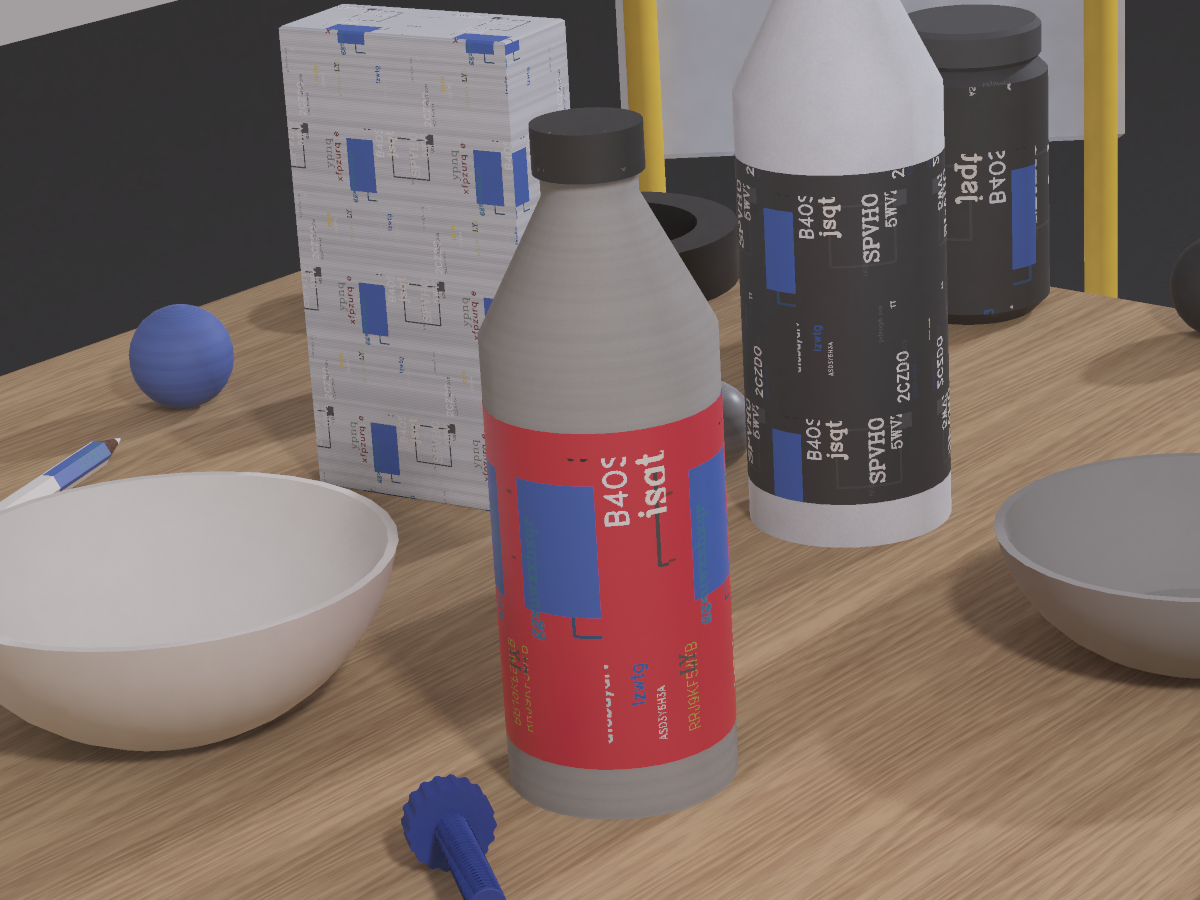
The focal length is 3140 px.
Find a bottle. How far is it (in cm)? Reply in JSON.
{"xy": [607, 492], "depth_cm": 81.9}
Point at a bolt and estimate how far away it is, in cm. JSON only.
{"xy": [453, 833], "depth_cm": 81.3}
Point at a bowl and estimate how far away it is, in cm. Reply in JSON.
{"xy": [180, 590], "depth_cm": 98.1}
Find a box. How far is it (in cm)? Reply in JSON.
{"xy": [410, 227], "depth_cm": 105.5}
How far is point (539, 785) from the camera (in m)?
0.86
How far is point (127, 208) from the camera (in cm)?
510.8
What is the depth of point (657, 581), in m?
0.83
